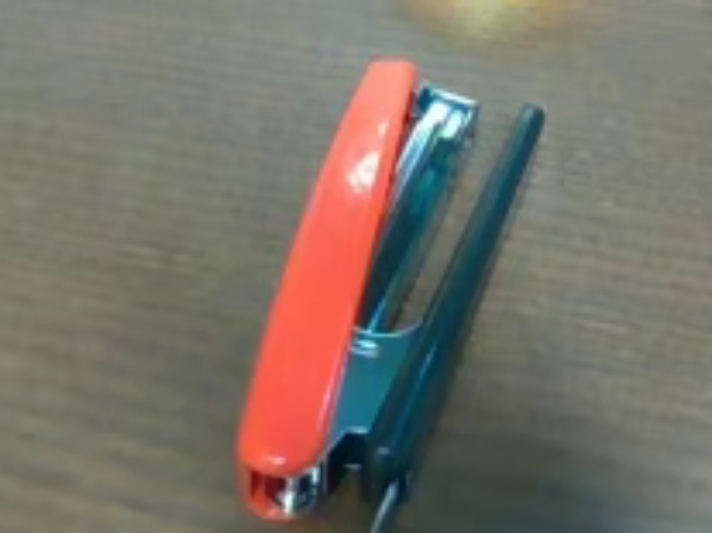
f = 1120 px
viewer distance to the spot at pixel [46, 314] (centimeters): 22.5
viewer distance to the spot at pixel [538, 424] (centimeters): 21.3
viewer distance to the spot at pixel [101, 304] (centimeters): 22.7
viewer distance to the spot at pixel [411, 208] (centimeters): 23.1
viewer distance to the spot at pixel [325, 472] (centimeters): 19.2
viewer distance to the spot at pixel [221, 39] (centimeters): 27.5
